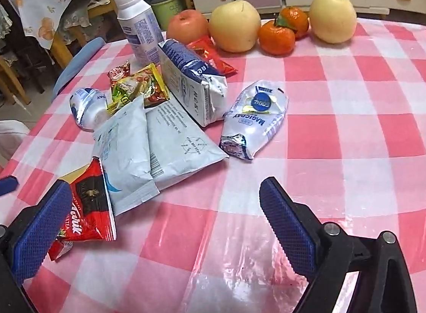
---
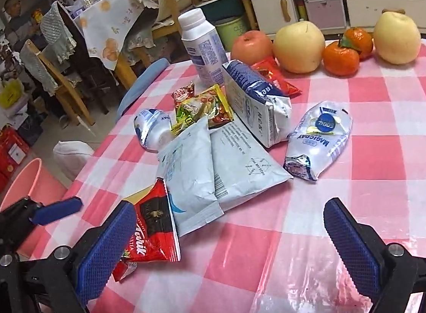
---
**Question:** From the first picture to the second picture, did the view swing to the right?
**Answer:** No.

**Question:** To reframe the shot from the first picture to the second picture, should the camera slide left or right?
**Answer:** Left.

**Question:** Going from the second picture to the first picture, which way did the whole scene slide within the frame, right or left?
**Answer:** Left.

